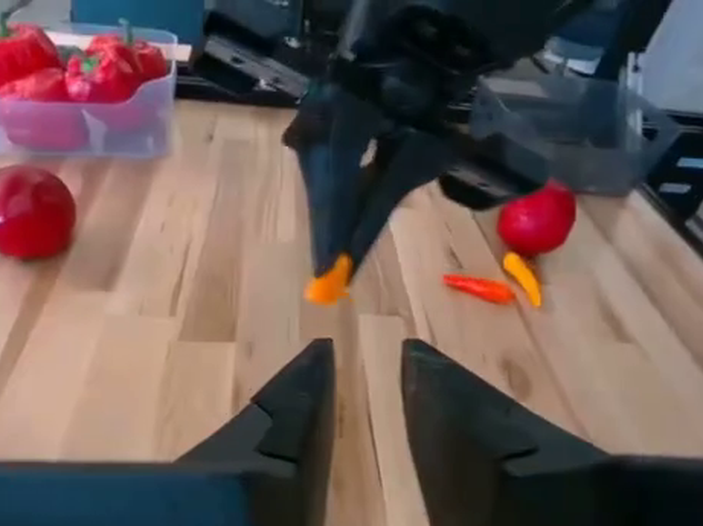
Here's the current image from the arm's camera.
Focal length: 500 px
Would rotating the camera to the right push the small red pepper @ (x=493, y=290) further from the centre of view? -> no
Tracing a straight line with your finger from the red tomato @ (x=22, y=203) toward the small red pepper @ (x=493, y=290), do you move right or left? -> right
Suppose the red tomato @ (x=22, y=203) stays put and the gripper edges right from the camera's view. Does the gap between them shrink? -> no
